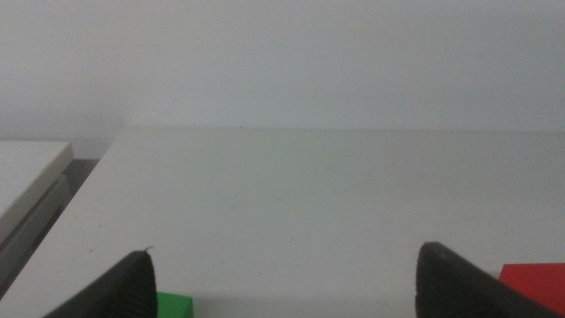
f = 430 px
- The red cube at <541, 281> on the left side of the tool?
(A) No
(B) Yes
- A
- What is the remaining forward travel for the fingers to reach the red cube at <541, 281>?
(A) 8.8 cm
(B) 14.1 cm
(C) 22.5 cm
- B
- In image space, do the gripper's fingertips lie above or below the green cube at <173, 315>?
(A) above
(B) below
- A
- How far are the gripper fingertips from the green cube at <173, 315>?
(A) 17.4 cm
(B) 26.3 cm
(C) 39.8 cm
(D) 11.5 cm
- A
